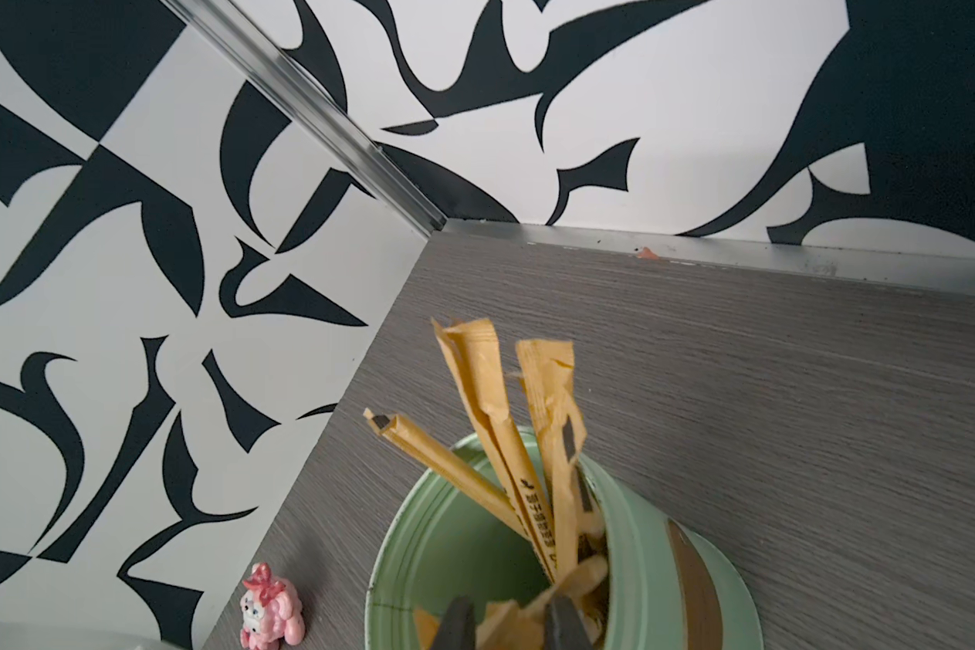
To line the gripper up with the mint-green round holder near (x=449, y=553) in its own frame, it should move 31mm left and 95mm down.
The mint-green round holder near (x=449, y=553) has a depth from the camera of 224mm.
